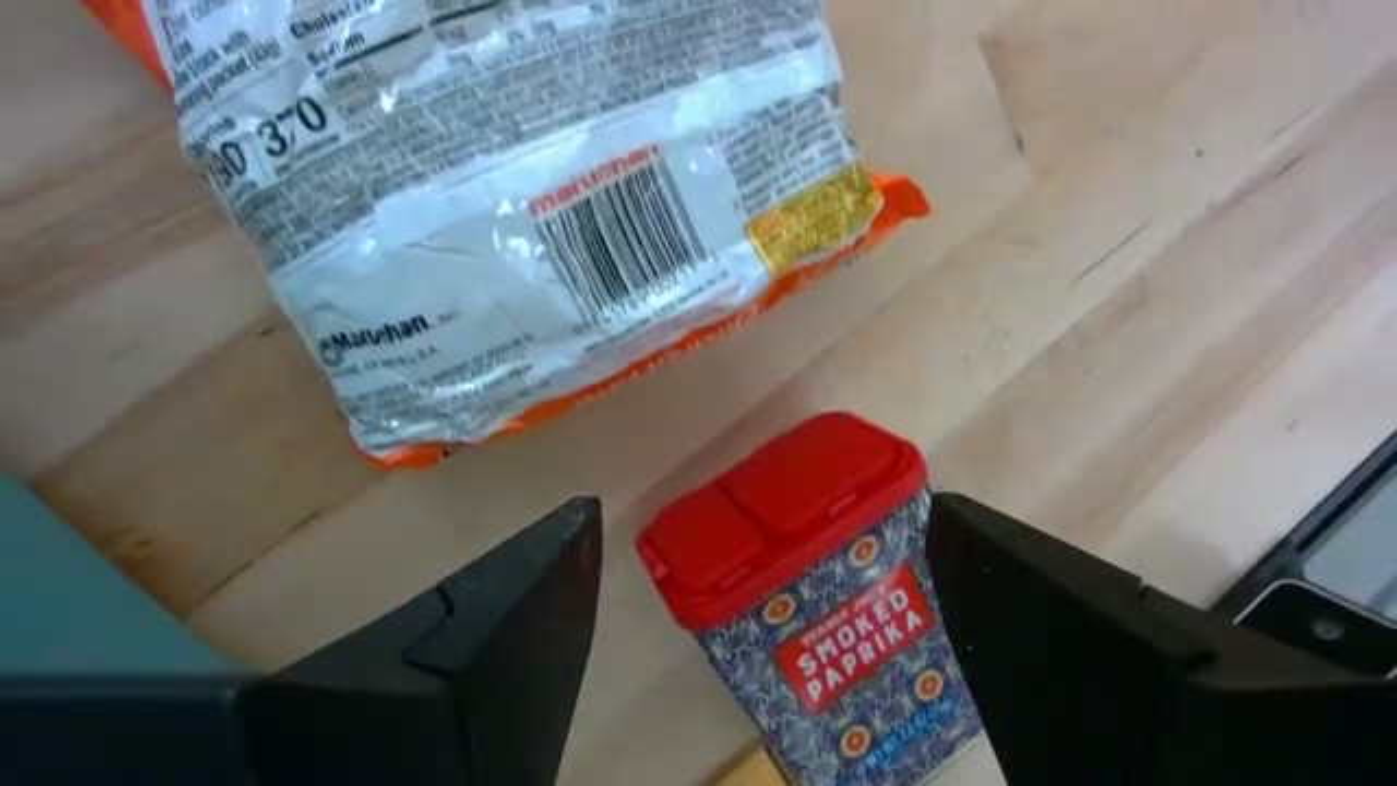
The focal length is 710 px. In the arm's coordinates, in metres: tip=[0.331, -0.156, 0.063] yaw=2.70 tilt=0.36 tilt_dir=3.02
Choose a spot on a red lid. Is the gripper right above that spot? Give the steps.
Red lid: pixel (782, 511)
Where the gripper would land: (644, 408)
Error right in the image: about 0.021 m
Error up in the image: about -0.016 m
Image right, in the arm's axes = (cos(yaw), sin(yaw)) = (cos(2.70), sin(2.70)) = (-0.904, 0.427)
Image up, in the arm's axes = (-sin(yaw), cos(yaw)) = (-0.427, -0.904)
Move = error right * image right + error up * image up = 0.021 * (-0.904, 0.427) + (-0.016) * (-0.427, -0.904) = (-0.012, 0.023) m
Goal = tip + move = (0.331, -0.156) + (-0.012, 0.023) = (0.319, -0.133) m
Length of the move = sqrt((-0.012)^2 + 0.023^2) = 0.026 m
Lined up (within 0.02 m)? 0.026 >= 0.02, so no
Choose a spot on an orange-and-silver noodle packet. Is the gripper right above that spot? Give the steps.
Orange-and-silver noodle packet: pixel (524, 197)
Where the gripper would land: (644, 408)
Error right in the image: about -0.030 m
Error up in the image: about 0.050 m
Image right, in the arm's axes = (cos(yaw), sin(yaw)) = (cos(2.70), sin(2.70)) = (-0.904, 0.427)
Image up, in the arm's axes = (-sin(yaw), cos(yaw)) = (-0.427, -0.904)
Move = error right * image right + error up * image up = -0.030 * (-0.904, 0.427) + 0.050 * (-0.427, -0.904) = (0.006, -0.058) m
Goal = tip + move = (0.331, -0.156) + (0.006, -0.058) = (0.337, -0.214) m
Length of the move = sqrt(0.006^2 + (-0.058)^2) = 0.058 m
Lined up (within 0.02 m)? 0.058 >= 0.02, so no
